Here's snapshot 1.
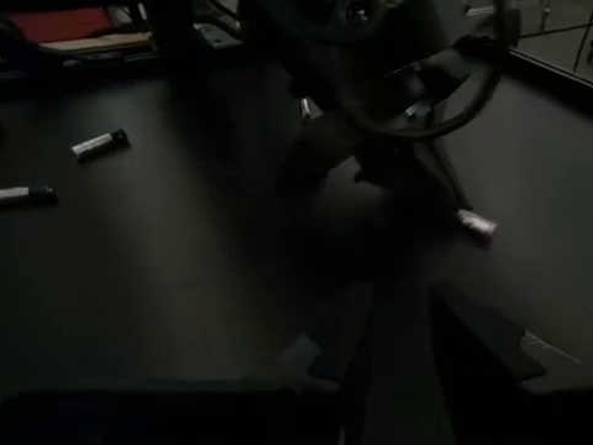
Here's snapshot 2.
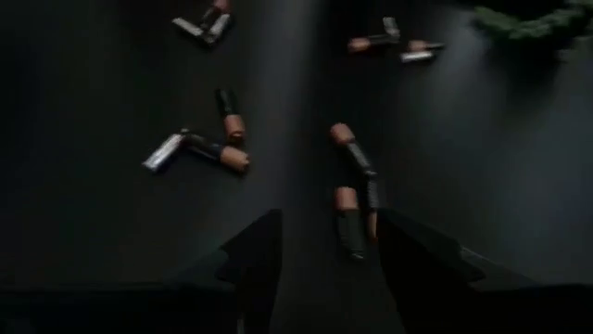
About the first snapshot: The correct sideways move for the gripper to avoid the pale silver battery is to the left.
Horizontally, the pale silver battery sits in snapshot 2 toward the left.
